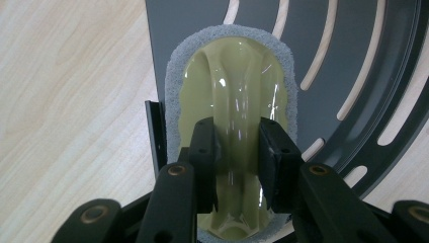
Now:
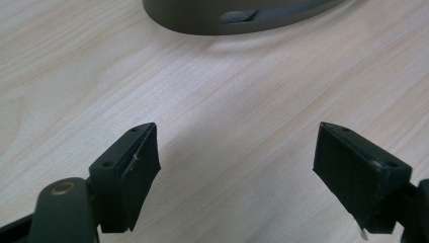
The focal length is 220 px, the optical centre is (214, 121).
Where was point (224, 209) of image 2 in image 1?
out of view
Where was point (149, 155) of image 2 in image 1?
on the gripper
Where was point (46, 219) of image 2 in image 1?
on the gripper
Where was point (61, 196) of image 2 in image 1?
on the gripper
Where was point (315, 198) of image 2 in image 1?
out of view
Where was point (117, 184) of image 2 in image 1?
on the gripper
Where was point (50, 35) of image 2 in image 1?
out of view
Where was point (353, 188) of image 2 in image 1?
on the gripper
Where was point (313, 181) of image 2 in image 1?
out of view
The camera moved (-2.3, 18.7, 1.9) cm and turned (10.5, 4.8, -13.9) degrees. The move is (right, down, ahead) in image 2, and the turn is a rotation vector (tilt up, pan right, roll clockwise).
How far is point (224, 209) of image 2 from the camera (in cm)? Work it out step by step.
Same point in image 1: out of view, so can't triangulate
Depth by eye ≈ 14.0 cm
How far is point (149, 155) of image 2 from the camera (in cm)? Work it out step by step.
Same point in image 1: it moves with the camera, so can't triangulate
Depth by eye ≈ 8.7 cm
